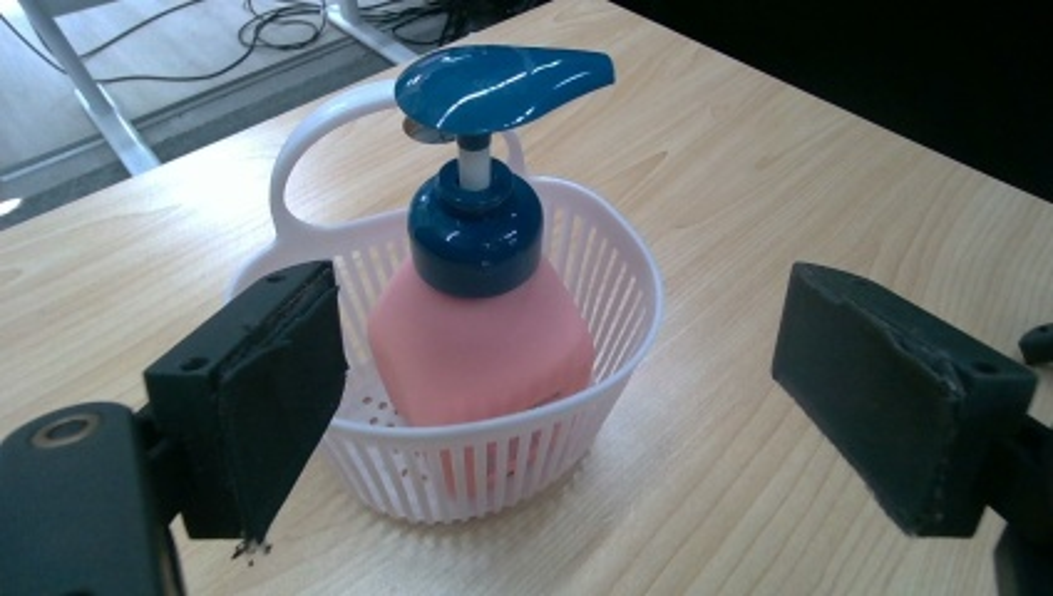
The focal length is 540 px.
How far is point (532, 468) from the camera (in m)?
0.189
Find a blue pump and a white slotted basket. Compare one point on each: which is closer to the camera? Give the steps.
Blue pump: pixel (505, 85), depth ≈ 11.5 cm
White slotted basket: pixel (497, 423), depth ≈ 14.8 cm
Compare the depths: 11.5 < 14.8
Closer: blue pump
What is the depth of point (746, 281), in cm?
30.7
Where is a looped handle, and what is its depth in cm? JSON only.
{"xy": [301, 145], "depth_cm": 16.3}
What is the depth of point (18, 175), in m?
1.257
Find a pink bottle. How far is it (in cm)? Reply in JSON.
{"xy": [480, 348], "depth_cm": 15.7}
